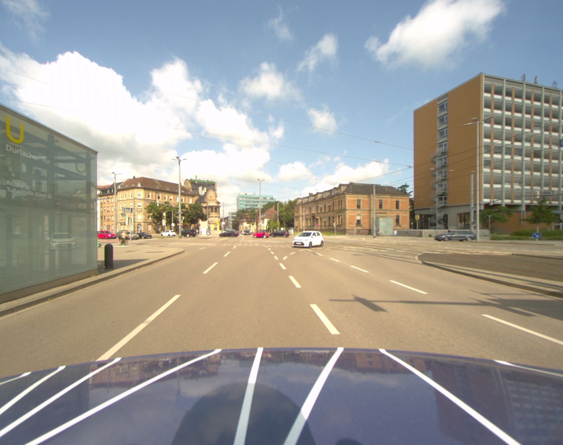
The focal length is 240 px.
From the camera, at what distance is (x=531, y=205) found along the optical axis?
69.1 meters

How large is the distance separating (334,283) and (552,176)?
298 feet

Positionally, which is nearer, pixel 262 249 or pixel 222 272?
pixel 222 272

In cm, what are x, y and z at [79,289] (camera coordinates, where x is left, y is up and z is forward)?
(573, -190, 617)

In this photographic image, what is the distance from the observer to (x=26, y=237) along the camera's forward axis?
4.96 m

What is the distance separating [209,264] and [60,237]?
6.26 metres

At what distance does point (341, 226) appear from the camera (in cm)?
6468

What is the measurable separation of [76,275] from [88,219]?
1.77 m

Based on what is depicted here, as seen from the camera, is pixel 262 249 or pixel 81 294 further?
pixel 262 249

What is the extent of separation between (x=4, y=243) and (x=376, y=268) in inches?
459

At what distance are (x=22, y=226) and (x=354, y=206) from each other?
62.0m

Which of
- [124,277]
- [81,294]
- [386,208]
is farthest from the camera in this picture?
[386,208]

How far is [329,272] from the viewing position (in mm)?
9295

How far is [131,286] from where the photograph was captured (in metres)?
6.94

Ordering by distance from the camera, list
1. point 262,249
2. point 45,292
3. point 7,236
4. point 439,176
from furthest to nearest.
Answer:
1. point 439,176
2. point 262,249
3. point 45,292
4. point 7,236

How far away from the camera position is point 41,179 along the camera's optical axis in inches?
214

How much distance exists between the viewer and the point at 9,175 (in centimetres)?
464

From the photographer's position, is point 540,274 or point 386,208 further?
point 386,208

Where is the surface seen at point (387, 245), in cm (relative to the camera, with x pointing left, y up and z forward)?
(-954, -215, 2262)

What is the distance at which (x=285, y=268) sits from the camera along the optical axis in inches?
393

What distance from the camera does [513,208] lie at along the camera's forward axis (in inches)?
2224

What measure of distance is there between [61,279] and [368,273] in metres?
9.90

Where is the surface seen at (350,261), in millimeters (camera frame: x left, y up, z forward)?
(-3546, -2048, 12776)
